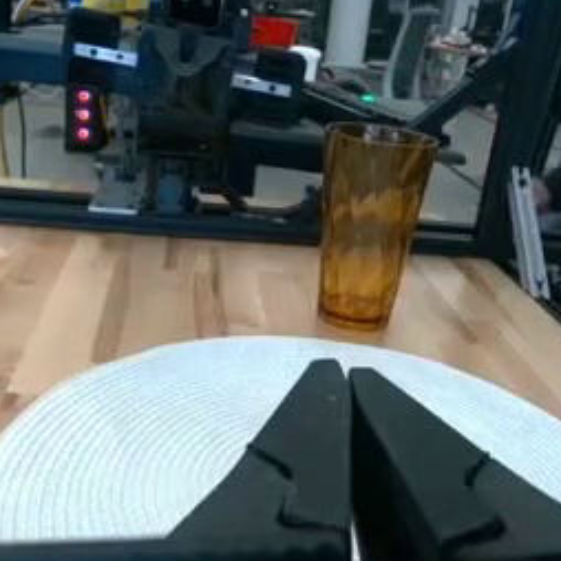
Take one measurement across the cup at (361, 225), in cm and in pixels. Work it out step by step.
Real size ≈ 6.3 cm
Edges: (324, 220), (411, 234)
Size in pixels = √((411 - 324)² + (234 - 220)²) = 88 px
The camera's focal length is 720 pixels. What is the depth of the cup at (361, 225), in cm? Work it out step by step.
Distance from the camera = focal length · real size / size in pixels = 720 · 6.3 / 88 = 51.5 cm
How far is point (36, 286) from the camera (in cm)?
50.0
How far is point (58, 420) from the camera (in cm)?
36.6
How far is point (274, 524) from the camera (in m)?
0.061
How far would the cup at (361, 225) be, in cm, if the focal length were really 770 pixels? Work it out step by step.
Distance from the camera = focal length · real size / size in pixels = 770 · 6.3 / 88 = 55.1 cm
